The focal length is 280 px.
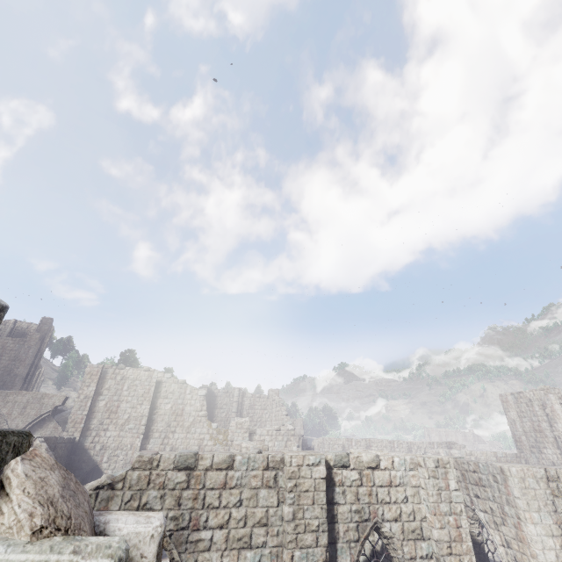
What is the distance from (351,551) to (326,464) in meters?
2.38

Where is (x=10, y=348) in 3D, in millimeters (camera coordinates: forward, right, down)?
(40531, -39075, 9690)

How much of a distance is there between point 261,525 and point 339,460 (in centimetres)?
313

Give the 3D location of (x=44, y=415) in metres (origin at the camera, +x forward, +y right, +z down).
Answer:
(24.06, -20.27, 11.54)

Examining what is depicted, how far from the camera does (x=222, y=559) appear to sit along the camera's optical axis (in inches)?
312

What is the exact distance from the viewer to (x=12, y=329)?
4825cm

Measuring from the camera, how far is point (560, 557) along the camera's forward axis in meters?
9.47

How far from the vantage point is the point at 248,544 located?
821 centimetres

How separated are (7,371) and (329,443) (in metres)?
44.8

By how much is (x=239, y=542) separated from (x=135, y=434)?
2107 centimetres

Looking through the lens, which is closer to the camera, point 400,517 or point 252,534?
point 252,534

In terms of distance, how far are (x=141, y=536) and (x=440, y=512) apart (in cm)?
1175

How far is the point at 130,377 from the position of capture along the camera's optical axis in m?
27.0

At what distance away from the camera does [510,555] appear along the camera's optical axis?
10734 mm

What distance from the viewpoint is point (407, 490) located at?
9.80 metres

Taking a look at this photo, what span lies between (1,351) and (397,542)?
53341mm

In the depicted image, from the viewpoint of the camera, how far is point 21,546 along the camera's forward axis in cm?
112

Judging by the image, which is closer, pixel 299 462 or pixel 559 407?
pixel 299 462

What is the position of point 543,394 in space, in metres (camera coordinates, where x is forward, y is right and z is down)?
(28.80, 26.95, 11.65)

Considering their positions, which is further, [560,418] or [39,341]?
[39,341]

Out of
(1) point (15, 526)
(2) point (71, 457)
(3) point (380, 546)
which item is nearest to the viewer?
(1) point (15, 526)

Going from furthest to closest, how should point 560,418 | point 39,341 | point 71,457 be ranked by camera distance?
point 39,341
point 560,418
point 71,457

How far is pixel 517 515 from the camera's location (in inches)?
404
